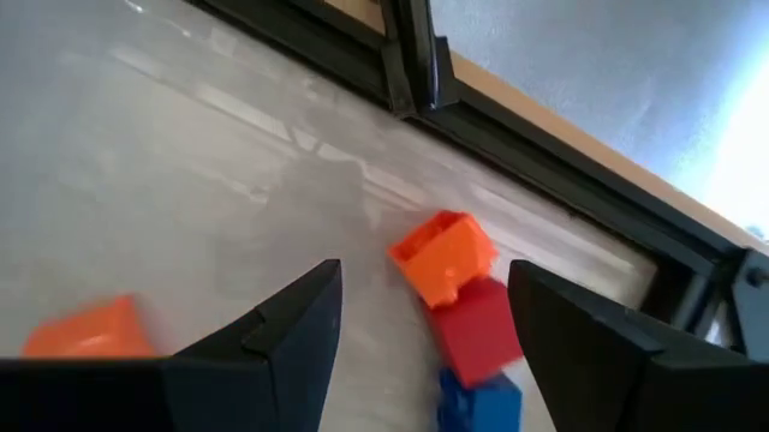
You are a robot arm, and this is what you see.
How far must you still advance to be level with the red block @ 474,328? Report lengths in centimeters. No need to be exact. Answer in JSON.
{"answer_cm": 2}

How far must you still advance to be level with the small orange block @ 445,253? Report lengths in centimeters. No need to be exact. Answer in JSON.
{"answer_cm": 3}

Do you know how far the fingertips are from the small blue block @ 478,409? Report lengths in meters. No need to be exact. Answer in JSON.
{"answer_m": 0.07}

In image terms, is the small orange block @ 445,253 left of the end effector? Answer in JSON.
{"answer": false}

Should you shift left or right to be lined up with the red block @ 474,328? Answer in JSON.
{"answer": "right"}

